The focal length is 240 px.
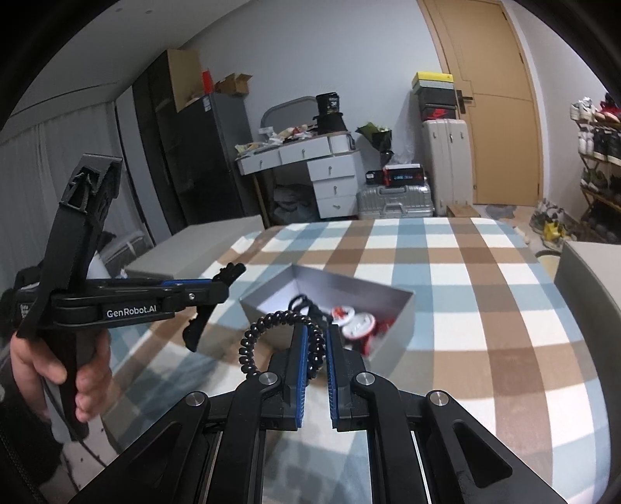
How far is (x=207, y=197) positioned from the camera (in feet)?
6.837

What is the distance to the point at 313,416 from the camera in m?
0.195

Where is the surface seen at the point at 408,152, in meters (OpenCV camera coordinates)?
(0.657, -0.833, 1.477)

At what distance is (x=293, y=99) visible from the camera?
177.9cm

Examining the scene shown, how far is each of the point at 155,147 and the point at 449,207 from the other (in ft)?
9.640

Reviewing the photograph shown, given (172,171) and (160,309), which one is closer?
(160,309)

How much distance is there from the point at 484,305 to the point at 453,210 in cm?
125.9

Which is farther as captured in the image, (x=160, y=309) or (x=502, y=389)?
(x=502, y=389)

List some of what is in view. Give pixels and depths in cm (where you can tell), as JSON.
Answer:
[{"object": "grey box", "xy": [399, 323], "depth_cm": 20.1}, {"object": "white desk", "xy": [318, 170], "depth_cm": 164.7}, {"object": "black coiled hair tie", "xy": [264, 333]}]

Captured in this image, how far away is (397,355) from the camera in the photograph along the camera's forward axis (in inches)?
8.64

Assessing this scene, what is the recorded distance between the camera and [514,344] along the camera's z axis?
193 millimetres

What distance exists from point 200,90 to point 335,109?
5.256ft

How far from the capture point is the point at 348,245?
1.664ft

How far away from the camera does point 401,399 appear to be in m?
0.066

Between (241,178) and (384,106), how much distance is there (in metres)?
1.394

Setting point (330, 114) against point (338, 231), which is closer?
point (338, 231)

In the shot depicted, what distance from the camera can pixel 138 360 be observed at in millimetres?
297

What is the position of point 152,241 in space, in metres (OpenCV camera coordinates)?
(-2.295, -0.395, 2.760)
